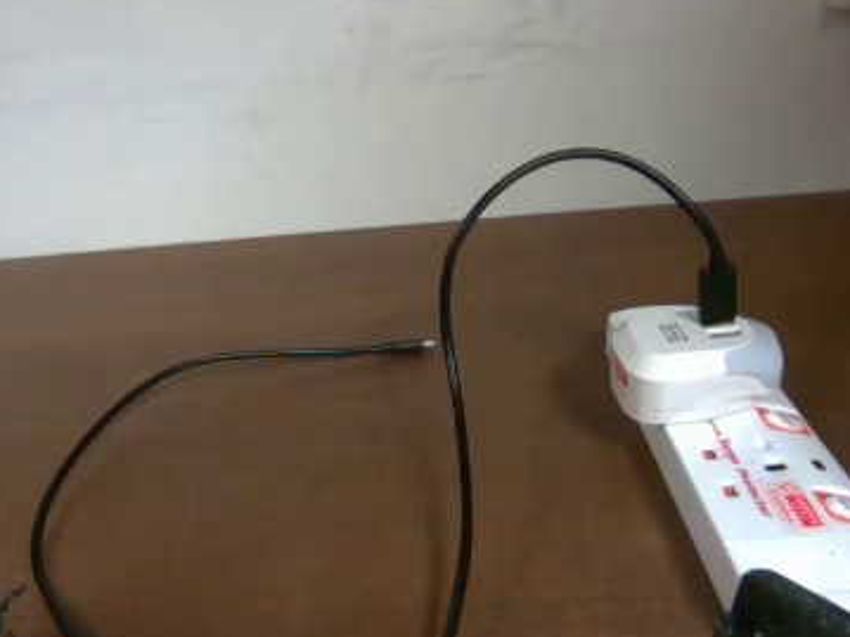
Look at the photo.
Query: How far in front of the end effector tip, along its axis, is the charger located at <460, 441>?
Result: Ignoring sideways offset, the charger located at <460, 441> is ahead of the fingertips along the gripper's pointing direction by 253 millimetres.
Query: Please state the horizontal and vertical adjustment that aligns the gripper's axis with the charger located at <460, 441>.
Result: The sideways and vertical offset from the gripper's axis to the charger located at <460, 441> is 46 millimetres right and 144 millimetres down.
